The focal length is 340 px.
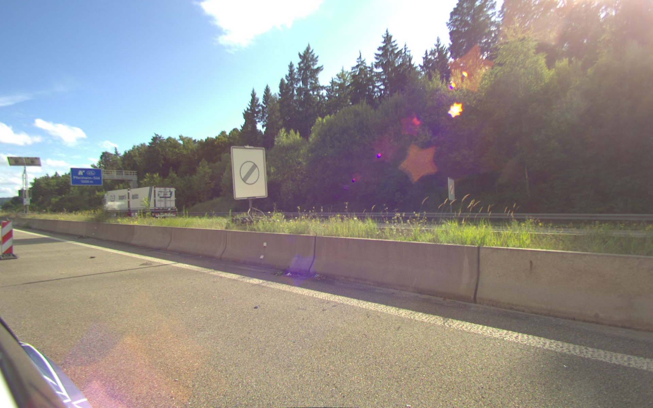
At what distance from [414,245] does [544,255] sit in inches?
77.3

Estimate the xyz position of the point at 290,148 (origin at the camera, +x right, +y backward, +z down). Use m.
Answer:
(-3.60, -39.28, -6.16)

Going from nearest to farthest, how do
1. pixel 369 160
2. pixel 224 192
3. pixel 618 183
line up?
1. pixel 618 183
2. pixel 369 160
3. pixel 224 192

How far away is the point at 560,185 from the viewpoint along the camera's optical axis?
2216cm

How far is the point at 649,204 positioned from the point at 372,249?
72.3 ft

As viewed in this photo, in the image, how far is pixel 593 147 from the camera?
21148mm

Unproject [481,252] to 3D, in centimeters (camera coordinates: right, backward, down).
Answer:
(250, -529, 75)

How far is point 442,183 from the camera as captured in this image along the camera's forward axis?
2970cm

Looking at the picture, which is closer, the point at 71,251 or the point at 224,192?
the point at 71,251

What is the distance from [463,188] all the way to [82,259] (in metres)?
25.1

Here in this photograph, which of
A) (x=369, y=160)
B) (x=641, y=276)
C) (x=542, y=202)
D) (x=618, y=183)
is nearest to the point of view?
(x=641, y=276)

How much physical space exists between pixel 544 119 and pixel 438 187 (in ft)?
27.6

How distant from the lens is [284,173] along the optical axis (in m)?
39.2

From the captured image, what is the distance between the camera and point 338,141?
3298cm

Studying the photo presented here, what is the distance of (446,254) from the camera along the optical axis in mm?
5655

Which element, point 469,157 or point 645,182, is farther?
point 469,157

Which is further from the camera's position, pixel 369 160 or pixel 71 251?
pixel 369 160

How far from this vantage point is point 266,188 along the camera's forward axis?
1130cm

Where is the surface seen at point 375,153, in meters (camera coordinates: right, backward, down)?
(4.76, -29.87, -4.27)

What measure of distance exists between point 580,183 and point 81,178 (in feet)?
233

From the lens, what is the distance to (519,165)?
80.6 feet

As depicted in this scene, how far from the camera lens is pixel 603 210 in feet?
68.8

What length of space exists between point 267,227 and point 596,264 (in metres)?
7.01
